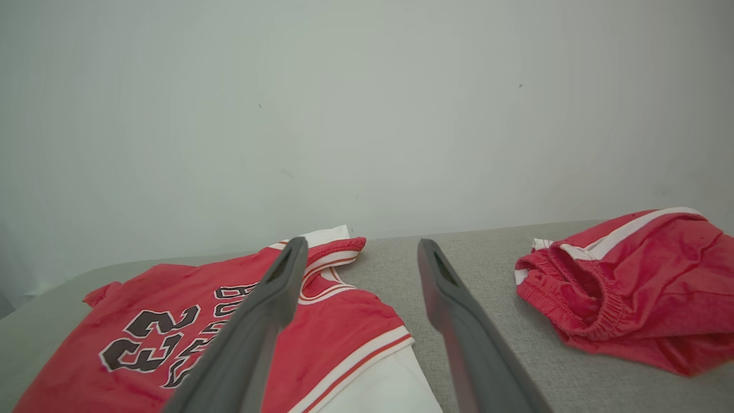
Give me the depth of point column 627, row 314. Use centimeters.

about 19.4 cm

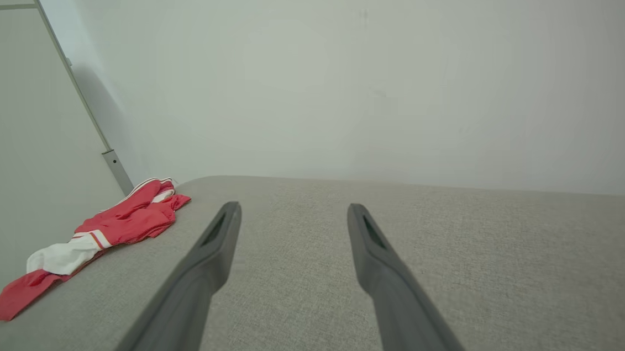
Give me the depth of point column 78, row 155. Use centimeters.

about 86.1 cm

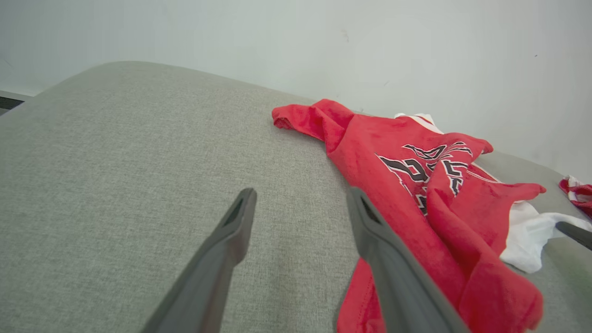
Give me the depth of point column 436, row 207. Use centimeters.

about 16.7 cm

